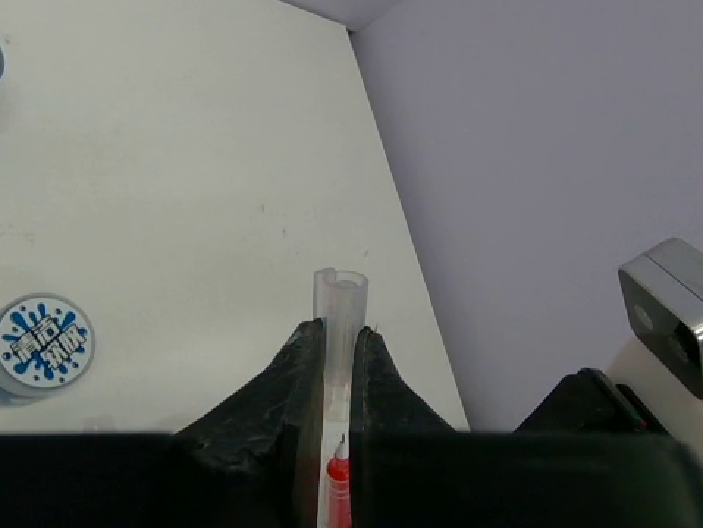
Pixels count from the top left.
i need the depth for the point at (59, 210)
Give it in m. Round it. 0.47 m
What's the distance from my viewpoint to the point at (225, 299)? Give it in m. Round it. 0.57 m
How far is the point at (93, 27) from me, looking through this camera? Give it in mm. 546 mm
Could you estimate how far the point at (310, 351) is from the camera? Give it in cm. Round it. 12 cm
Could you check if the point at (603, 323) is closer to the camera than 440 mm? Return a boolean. false
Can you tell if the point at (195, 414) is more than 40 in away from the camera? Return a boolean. false
